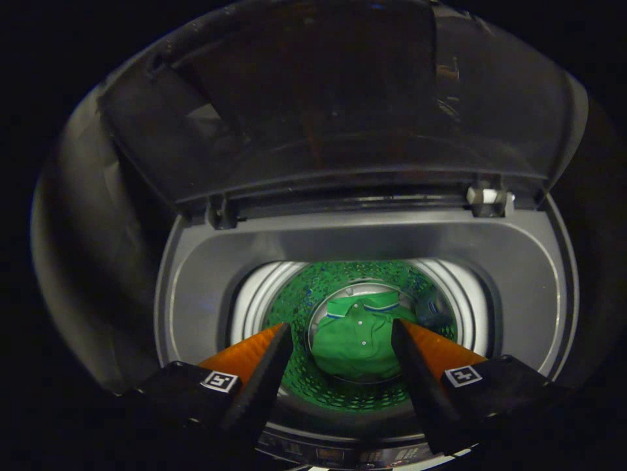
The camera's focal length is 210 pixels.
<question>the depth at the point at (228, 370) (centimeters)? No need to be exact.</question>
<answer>8 centimeters.</answer>
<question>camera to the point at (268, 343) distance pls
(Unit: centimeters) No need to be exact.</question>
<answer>11 centimeters.</answer>
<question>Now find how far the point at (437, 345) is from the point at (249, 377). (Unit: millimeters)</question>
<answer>103 millimeters.</answer>
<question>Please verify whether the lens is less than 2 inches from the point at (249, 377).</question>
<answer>No.</answer>
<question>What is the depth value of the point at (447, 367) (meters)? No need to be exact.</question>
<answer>0.06 meters.</answer>
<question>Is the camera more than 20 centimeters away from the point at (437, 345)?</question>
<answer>No.</answer>
